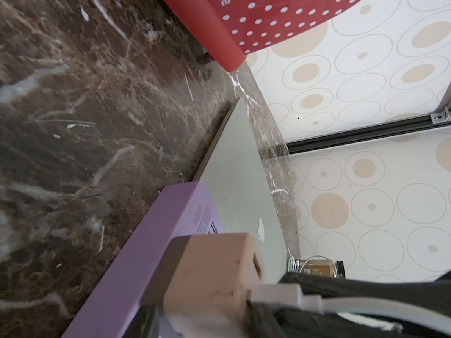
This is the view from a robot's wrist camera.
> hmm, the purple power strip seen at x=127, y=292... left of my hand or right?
The purple power strip seen at x=127, y=292? left.
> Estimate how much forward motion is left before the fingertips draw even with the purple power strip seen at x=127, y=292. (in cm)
The purple power strip seen at x=127, y=292: 1.9 cm.
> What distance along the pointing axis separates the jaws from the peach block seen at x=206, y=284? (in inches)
That'd be 0.4 in.
